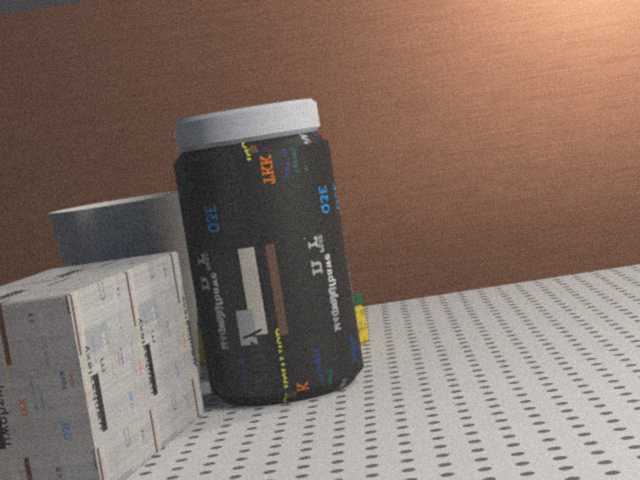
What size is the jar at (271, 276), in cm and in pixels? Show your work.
Real size ≈ 13.3 cm
Edges: (243, 108), (292, 402)
Apparent size = sqrt((292 - 243)^2 + (402 - 108)^2) = 298 px
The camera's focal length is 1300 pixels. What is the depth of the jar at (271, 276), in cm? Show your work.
Depth = focal length * real size / apparent size = 1300 * 13.3 / 298 = 58.0 cm
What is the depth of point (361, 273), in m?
1.141
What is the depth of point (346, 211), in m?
1.136
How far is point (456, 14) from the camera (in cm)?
111.8
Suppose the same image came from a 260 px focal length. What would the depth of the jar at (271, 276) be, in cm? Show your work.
Depth = focal length * real size / apparent size = 260 * 13.3 / 298 = 11.6 cm
